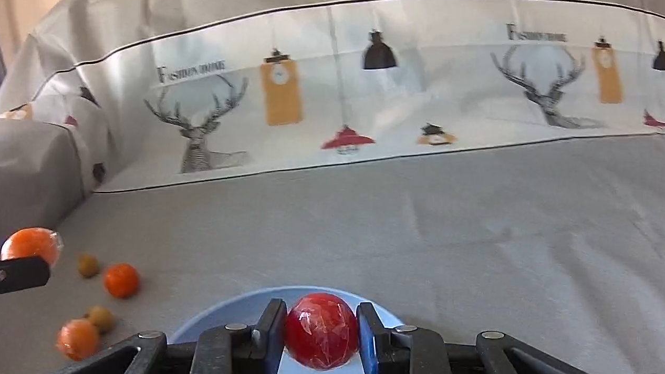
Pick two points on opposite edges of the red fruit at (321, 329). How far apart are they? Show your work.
Real size ≈ 2.6 cm
Edge pixels: (321, 292), (321, 370)
Apparent size = 370 − 292 = 78 px
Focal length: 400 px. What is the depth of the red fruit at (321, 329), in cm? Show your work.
Depth = focal length × real size ÷ apparent size = 400 × 2.6 ÷ 78 = 13.3 cm
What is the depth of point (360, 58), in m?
0.602
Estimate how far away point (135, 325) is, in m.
0.337
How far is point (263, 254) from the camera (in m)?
0.410
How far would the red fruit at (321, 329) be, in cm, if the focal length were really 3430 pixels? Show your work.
Depth = focal length × real size ÷ apparent size = 3430 × 2.6 ÷ 78 = 114.3 cm
